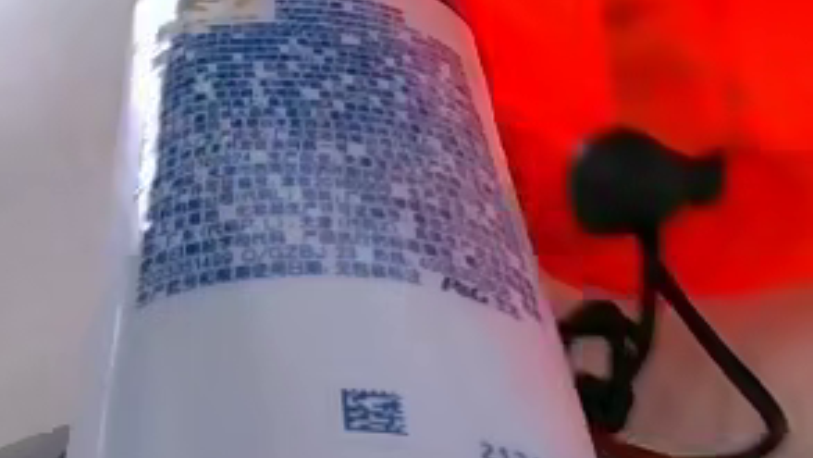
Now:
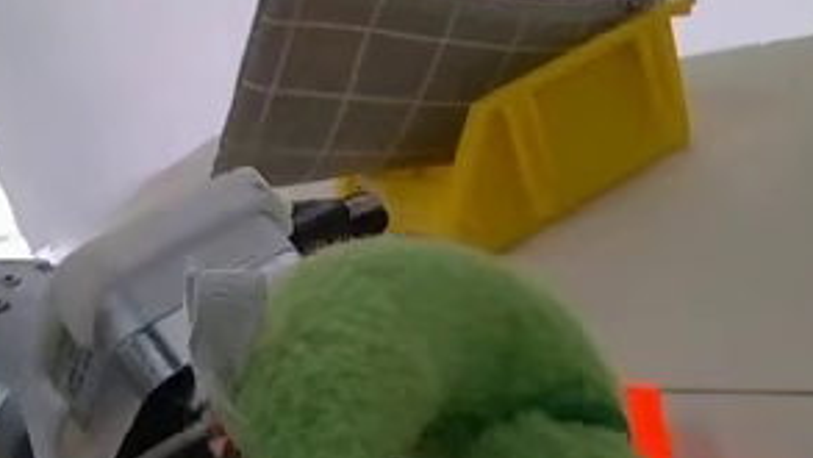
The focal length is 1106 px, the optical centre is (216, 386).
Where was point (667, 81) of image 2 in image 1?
out of view
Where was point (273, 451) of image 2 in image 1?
moved
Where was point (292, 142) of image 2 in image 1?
out of view
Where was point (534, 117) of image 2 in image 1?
out of view
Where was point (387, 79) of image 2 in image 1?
out of view
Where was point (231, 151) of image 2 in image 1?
out of view
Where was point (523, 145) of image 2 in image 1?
out of view
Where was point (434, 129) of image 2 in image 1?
out of view
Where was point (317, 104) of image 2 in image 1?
out of view
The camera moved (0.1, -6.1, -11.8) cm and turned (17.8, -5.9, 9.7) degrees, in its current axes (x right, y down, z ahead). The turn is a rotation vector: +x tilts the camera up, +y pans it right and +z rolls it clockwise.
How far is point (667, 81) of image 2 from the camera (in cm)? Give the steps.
Match in image 1: out of view, so can't triangulate
Depth ≈ 56.4 cm
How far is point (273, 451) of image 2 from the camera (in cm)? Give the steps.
Match in image 1: it moved, so can't triangulate
Depth ≈ 8.4 cm
